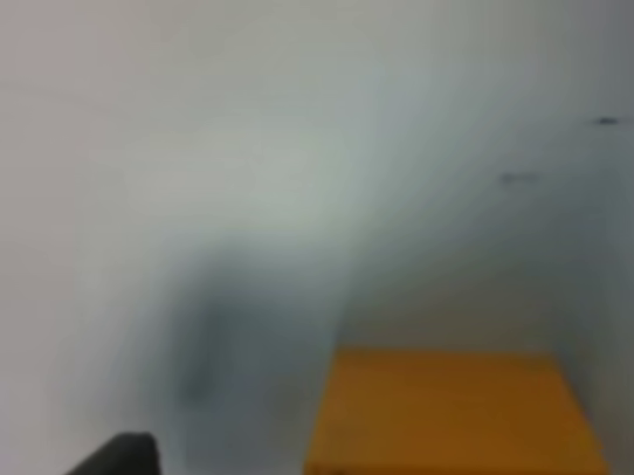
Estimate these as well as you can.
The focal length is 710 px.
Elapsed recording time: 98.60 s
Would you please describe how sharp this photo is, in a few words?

Blurry and out of focus

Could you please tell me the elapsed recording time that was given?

98.60 s

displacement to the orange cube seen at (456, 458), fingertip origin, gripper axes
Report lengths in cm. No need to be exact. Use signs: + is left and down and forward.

-1, -1, -2

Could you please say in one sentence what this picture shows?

A blurry close-up shows an orange block-like object at the bottom of a pale grey-white surface, with a dark shape in the lower left corner.

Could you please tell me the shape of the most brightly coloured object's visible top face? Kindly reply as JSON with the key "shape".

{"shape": "four-sided"}

